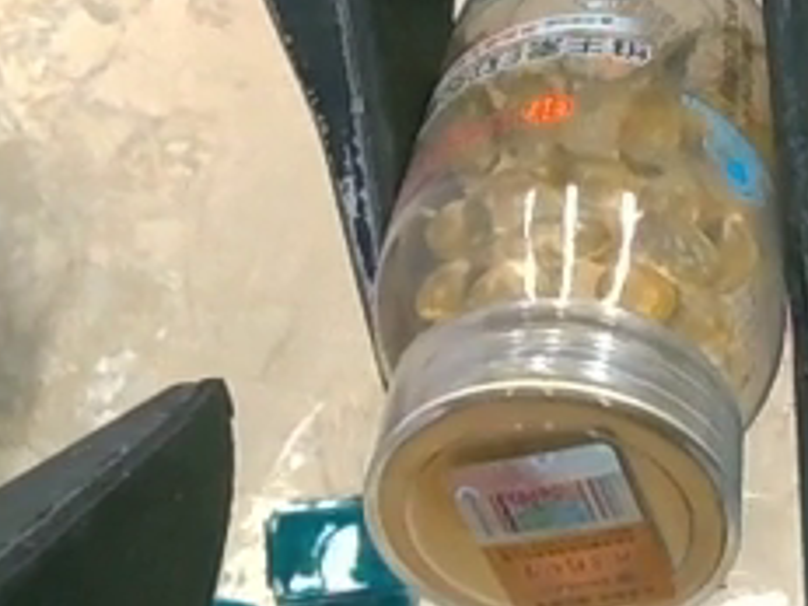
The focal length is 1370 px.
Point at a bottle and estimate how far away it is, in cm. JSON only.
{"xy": [575, 306], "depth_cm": 14.1}
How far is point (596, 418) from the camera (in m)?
0.133
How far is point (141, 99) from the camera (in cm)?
51.0
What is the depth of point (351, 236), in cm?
18.3
